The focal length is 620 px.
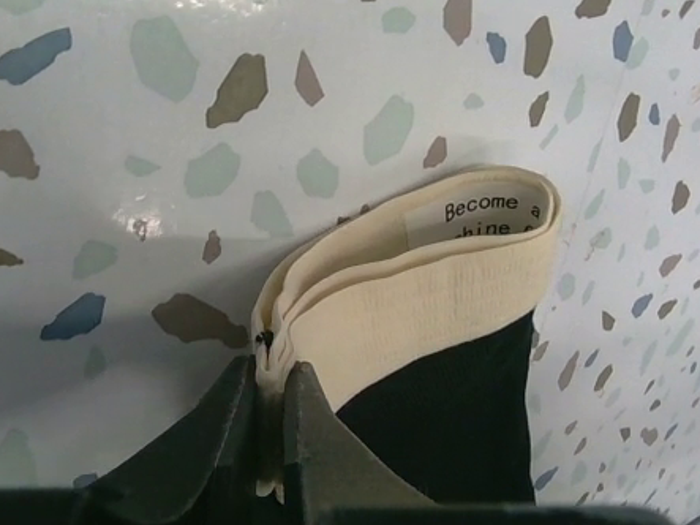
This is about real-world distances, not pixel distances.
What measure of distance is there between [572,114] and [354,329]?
12.1cm

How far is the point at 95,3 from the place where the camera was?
11.9 centimetres

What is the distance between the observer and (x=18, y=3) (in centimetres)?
11.1

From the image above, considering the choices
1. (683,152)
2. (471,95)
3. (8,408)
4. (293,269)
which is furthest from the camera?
(683,152)

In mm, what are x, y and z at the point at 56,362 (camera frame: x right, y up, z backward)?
(-69, -23, -139)

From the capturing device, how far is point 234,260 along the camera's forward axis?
0.527ft

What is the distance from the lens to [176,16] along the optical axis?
0.427ft

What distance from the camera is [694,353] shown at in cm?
39.9

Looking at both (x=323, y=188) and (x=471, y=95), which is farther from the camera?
(x=471, y=95)

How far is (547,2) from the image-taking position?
202mm

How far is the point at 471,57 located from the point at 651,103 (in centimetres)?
11.5

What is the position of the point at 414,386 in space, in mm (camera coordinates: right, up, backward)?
(23, -44, -222)

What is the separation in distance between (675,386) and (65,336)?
0.381 metres

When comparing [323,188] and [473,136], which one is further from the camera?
[473,136]

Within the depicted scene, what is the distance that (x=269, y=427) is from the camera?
9.8cm

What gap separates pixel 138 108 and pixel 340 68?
0.181 feet

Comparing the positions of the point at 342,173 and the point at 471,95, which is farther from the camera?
the point at 471,95

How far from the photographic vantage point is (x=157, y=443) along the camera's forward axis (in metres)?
0.089

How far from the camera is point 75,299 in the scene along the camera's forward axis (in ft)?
0.449

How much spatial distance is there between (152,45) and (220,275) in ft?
0.193

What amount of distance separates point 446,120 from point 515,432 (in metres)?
0.157

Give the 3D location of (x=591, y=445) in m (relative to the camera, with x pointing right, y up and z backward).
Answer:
(0.134, -0.102, -0.350)

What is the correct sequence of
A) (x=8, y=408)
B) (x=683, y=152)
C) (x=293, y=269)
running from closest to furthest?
(x=8, y=408)
(x=293, y=269)
(x=683, y=152)
